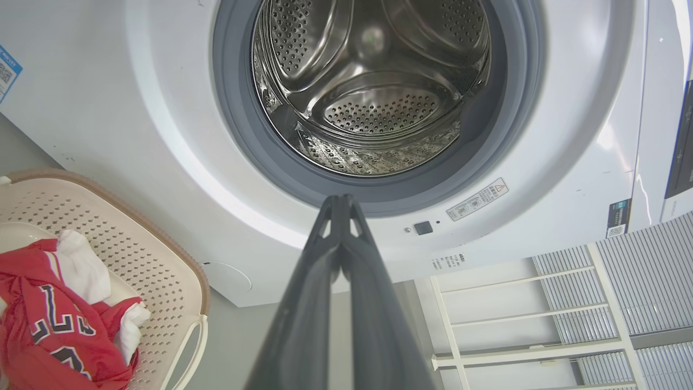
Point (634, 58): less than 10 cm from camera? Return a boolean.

False

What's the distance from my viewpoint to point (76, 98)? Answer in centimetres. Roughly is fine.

It's roughly 31 cm from the lens.

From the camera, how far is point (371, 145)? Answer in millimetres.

Maybe 752 mm.

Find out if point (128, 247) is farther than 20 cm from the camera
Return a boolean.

True

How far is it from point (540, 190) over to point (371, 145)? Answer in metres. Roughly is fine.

Close to 0.48 m.

